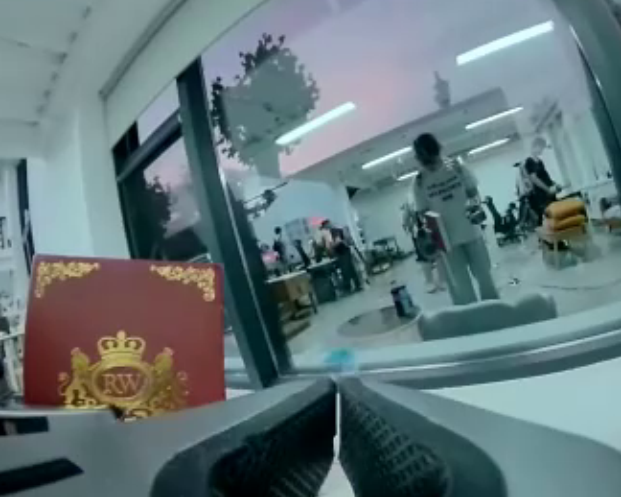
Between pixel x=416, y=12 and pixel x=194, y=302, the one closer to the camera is pixel x=194, y=302.
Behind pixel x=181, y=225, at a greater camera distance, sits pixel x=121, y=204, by 0.26 m.
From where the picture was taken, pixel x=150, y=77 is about 1.55 m away.
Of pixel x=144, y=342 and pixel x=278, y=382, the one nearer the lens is pixel x=144, y=342.
